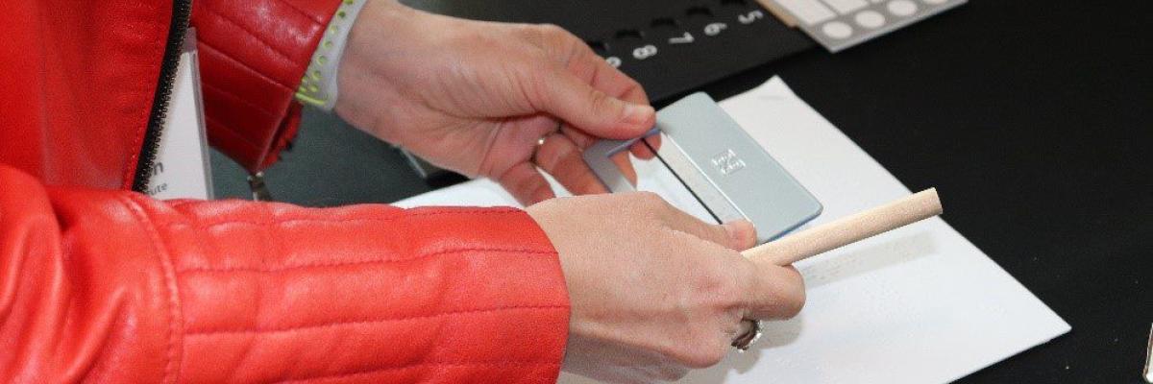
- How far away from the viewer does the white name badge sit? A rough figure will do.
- about 36 inches
